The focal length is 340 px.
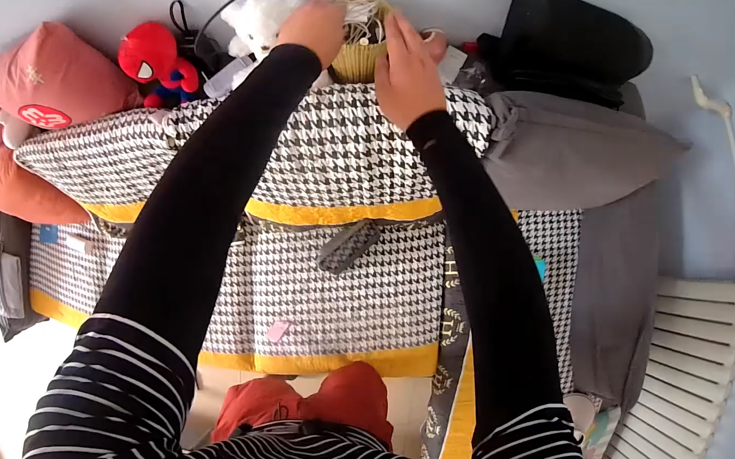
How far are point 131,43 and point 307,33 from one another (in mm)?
402

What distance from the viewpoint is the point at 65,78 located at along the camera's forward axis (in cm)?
41.9

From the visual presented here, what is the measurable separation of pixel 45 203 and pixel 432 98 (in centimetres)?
129.1

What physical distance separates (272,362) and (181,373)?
2.827 ft

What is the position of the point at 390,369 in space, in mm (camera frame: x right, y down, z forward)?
(84, 450, 1008)

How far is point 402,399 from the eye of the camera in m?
1.384

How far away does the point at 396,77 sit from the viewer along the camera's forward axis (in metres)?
0.373

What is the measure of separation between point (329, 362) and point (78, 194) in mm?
914

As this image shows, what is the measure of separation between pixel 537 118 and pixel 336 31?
0.383 m

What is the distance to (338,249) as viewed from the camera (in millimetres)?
997

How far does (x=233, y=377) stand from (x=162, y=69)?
4.309ft

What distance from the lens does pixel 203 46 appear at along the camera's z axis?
570 millimetres

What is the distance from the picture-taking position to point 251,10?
465mm

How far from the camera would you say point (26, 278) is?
914mm

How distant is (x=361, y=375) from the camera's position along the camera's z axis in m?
0.862

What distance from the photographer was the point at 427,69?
375 millimetres

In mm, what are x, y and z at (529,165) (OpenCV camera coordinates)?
(324, -118, 595)

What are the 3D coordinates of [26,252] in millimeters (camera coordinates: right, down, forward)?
(-1530, 148, 920)
